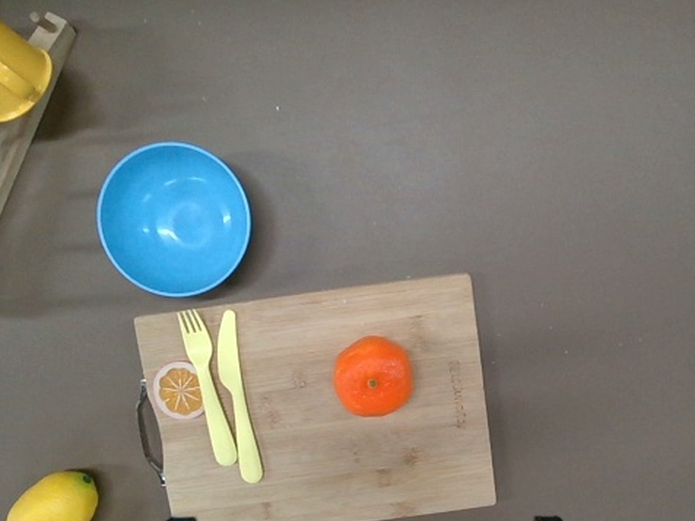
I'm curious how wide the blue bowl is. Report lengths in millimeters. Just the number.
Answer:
131
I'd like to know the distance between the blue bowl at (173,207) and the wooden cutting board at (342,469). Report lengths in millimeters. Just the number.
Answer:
300
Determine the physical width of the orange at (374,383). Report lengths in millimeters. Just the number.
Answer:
70
